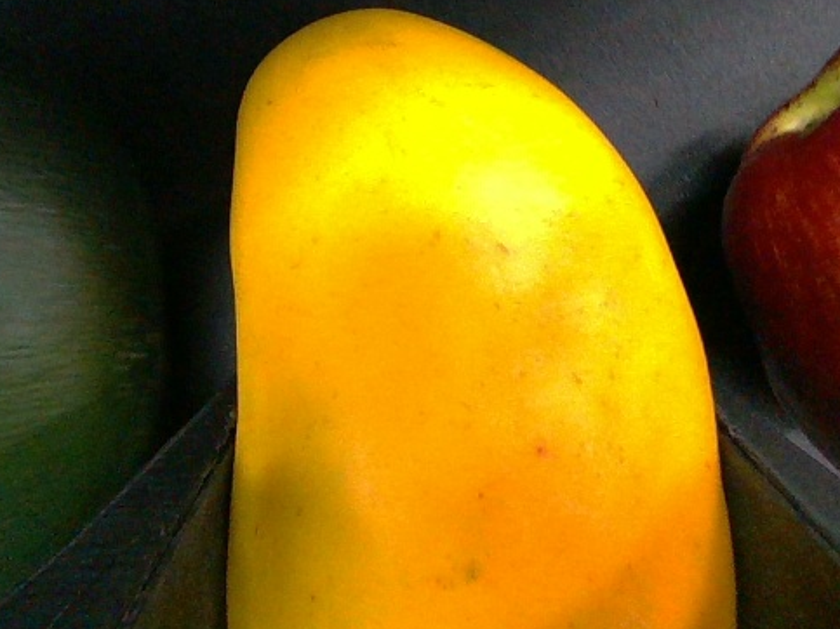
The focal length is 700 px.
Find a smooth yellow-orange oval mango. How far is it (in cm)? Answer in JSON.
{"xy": [477, 457], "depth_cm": 6.7}
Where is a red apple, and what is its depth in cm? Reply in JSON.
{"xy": [837, 209], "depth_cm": 9.7}
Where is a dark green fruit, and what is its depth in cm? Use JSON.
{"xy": [2, 339], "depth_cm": 8.5}
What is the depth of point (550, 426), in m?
0.068
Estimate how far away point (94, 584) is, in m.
0.061
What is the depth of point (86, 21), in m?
0.152
